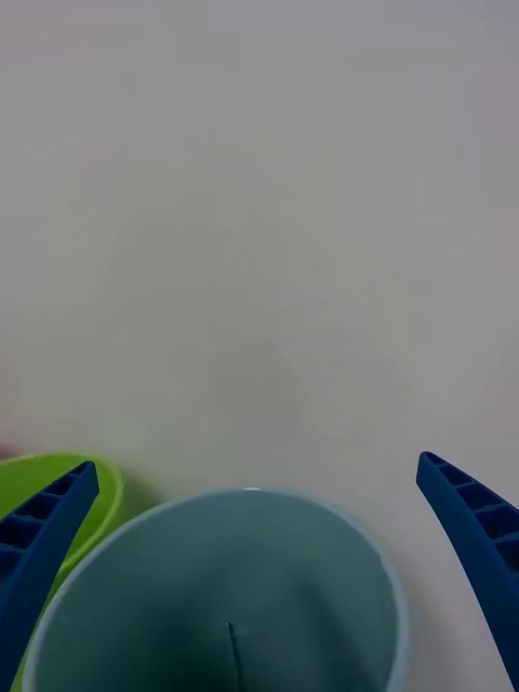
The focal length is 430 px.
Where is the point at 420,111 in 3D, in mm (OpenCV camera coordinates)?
(77, -111, 196)

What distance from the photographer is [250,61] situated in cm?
22.4

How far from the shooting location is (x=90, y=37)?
25.9 cm

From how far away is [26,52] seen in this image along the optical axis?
278 mm

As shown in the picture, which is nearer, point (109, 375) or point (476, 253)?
point (476, 253)

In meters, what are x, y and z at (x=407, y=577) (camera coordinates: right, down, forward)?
(0.094, 0.142, 0.261)

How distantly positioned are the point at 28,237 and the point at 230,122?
0.603 feet

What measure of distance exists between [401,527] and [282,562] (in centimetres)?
7.6

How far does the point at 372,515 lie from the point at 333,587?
4.7cm

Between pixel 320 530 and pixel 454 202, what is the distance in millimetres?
188

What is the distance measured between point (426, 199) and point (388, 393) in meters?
0.10

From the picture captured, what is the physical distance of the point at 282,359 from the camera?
0.26m

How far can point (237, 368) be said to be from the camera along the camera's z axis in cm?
27.0

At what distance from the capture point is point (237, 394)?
276mm

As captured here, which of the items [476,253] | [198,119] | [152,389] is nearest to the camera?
[476,253]

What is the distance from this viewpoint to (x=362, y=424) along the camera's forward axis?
24.5 cm

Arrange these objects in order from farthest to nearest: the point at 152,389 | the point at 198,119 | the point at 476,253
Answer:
1. the point at 152,389
2. the point at 198,119
3. the point at 476,253

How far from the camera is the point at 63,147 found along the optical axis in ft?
0.94

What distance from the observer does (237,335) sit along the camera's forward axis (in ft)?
0.87

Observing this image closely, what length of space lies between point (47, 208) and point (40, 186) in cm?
1.5

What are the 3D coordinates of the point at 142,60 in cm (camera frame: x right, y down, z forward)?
(-6.7, -17.1, 24.8)

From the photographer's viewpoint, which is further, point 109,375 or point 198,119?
point 109,375

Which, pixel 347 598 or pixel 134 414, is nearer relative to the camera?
pixel 347 598
